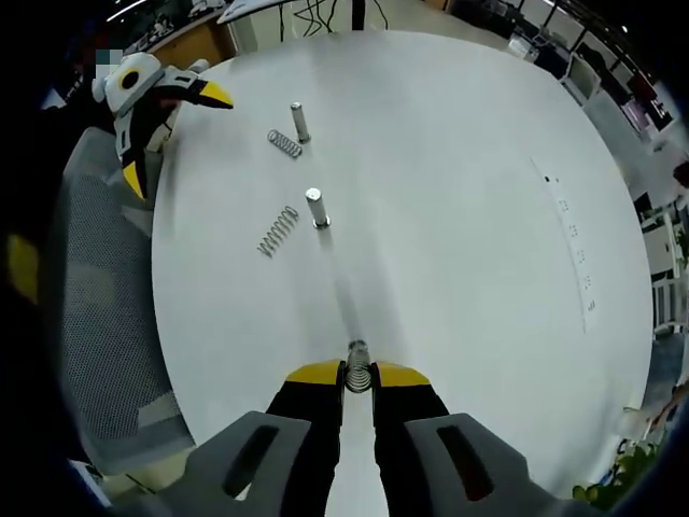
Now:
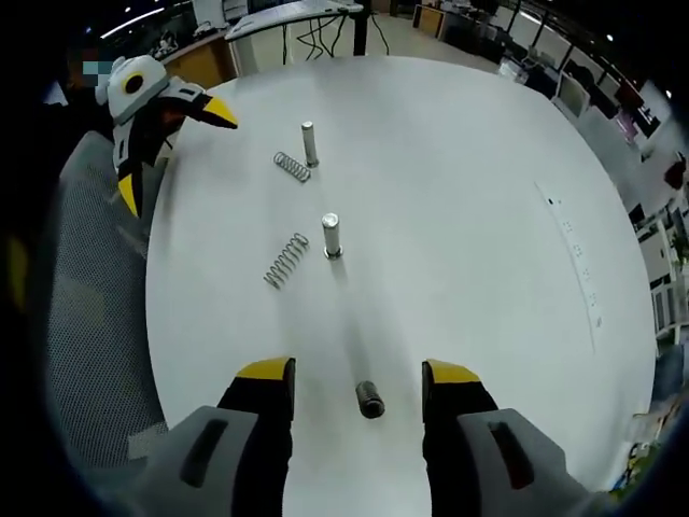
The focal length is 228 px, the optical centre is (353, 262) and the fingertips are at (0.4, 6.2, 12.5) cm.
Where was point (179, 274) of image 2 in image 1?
[182, 248]
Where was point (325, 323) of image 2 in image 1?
[315, 289]
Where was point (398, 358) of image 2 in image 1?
[386, 325]
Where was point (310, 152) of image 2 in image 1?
[301, 129]
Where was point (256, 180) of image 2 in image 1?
[251, 157]
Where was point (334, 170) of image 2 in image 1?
[325, 145]
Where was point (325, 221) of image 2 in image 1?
[309, 195]
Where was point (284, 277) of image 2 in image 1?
[275, 246]
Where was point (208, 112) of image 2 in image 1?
[204, 96]
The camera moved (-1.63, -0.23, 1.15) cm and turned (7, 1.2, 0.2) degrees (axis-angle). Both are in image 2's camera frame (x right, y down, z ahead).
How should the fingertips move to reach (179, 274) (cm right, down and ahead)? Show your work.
Same point in image 1: (182, 248)
Lens distortion: too large to triangulate
Estimated depth ~ 19.4 cm
Right of the camera ~ -18.9 cm
Down from the camera ~ 1.2 cm
From the fingertips = (right, down, depth) - fingertips = (-18.9, 1.2, 19.4) - (0.4, 6.2, 12.5) = (-19.3, -5.0, 6.9) cm
Between the fingers? no
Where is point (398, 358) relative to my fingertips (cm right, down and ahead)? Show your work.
Same point in image 1: (386, 325)
Lens distortion: too large to triangulate
Estimated depth ~ 18.0 cm
Right of the camera ~ 3.9 cm
Down from the camera ~ 8.1 cm
From the fingertips = (right, down, depth) - fingertips = (3.9, 8.1, 18.0) - (0.4, 6.2, 12.5) = (3.5, 1.9, 5.5) cm
Between the fingers? no
